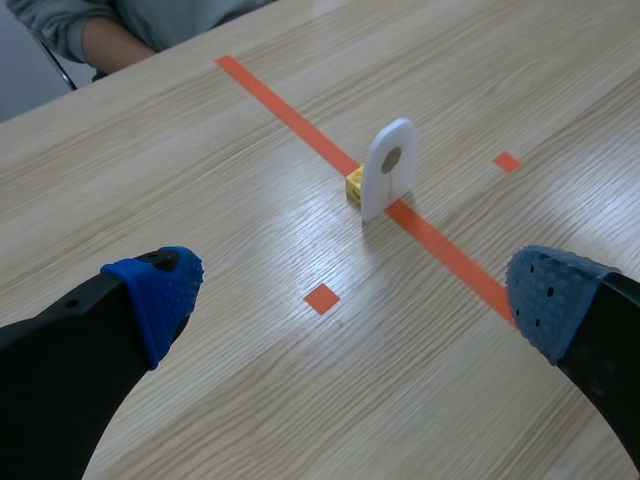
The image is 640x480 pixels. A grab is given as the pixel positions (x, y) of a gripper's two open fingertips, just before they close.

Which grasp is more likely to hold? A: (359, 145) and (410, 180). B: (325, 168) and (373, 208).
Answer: A

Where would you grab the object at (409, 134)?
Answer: [[349, 175], [425, 144]]

